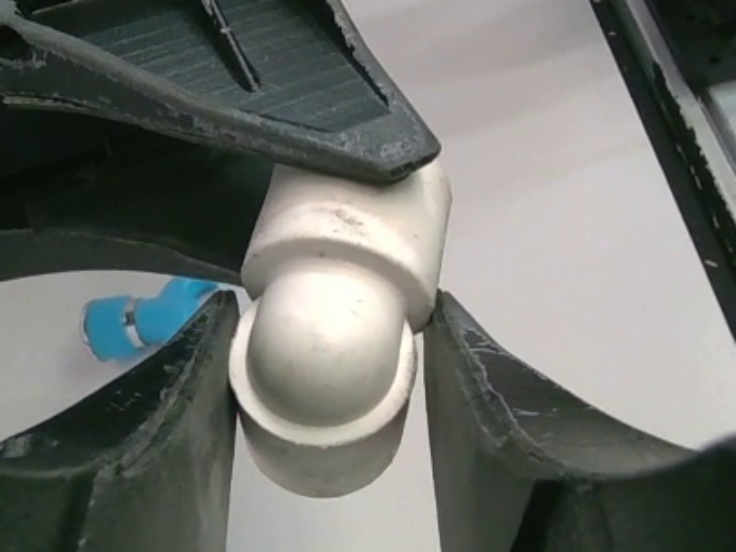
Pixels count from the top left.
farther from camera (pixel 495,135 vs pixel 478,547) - Pixel 495,135
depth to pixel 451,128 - 45 centimetres
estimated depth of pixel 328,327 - 11 centimetres
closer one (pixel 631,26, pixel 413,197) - Pixel 413,197
